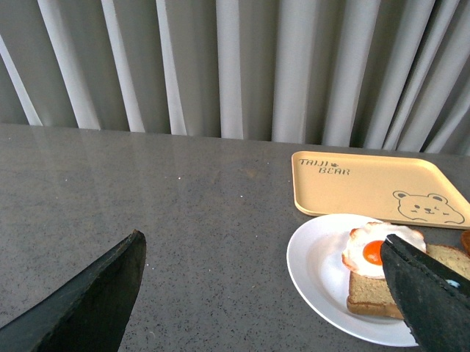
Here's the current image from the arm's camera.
Question: What lateral correction lines the TCP up with the plate located at [316, 268]?
A. 99 mm to the left
B. 99 mm to the right
Answer: B

Question: how far ahead along the gripper direction is the plate located at [316, 268]
A. 327 mm
B. 199 mm
C. 538 mm
D. 883 mm
Answer: B

Question: For the gripper to line up with the plate located at [316, 268], what vertical move in the gripper's own frame is needed?
A. 225 mm down
B. 225 mm up
Answer: A

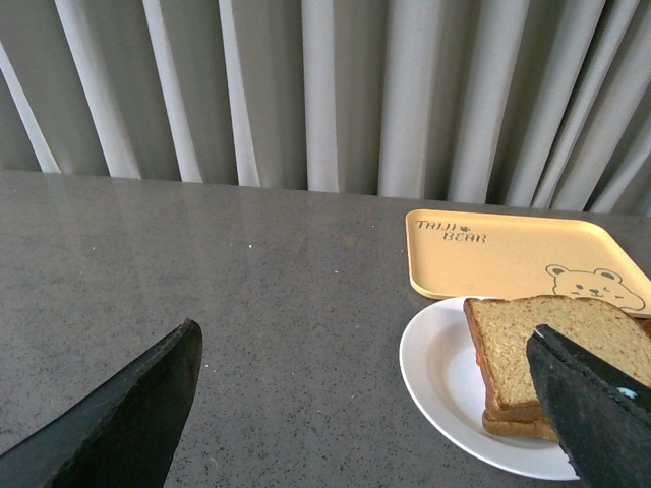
Question: What lateral correction lines the TCP up with the plate located at [437, 367]?
A. 99 mm to the left
B. 99 mm to the right
Answer: B

Question: how far ahead along the gripper direction is the plate located at [437, 367]
A. 339 mm
B. 121 mm
C. 202 mm
Answer: C

Question: For the gripper to line up with the plate located at [437, 367], what vertical move in the gripper's own frame is needed?
A. 223 mm down
B. 223 mm up
Answer: A

